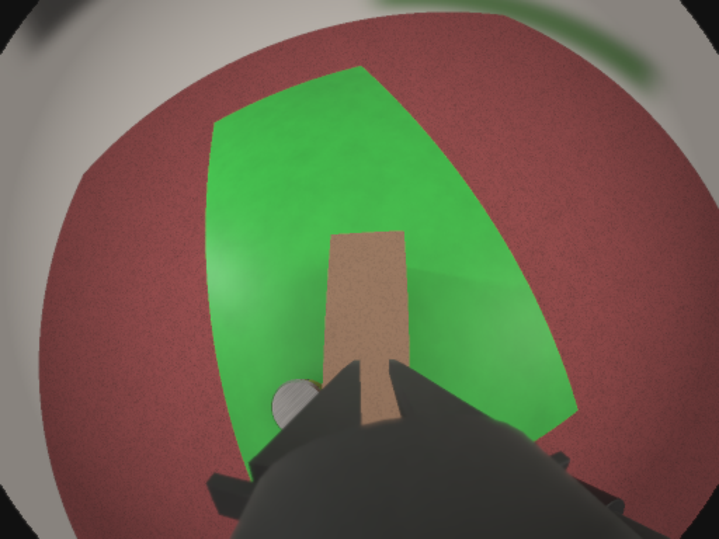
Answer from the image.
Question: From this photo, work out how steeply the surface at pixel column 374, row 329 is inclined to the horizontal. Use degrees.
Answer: 0

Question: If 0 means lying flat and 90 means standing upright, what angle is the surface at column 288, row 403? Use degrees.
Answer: 0

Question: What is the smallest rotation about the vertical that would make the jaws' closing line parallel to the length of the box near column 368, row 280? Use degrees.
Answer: 89

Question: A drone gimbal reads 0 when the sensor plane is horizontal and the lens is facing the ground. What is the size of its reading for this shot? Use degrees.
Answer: 24

